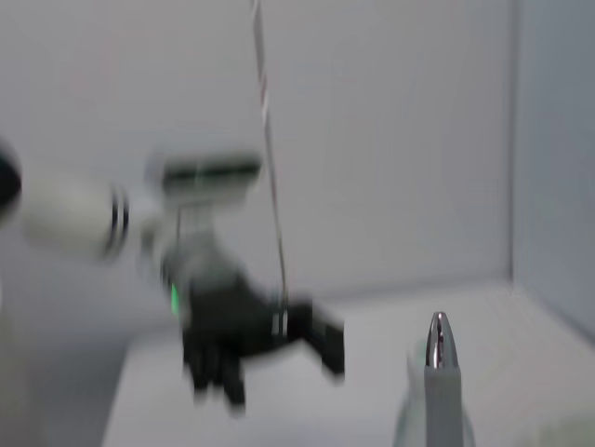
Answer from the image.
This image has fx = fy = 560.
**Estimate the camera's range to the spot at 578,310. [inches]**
29.3

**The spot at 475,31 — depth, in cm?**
78.3

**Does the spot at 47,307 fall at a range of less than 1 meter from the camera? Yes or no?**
Yes

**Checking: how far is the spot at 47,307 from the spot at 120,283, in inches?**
4.2

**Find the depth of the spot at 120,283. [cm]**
84.3

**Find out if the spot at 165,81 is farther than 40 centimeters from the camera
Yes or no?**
Yes

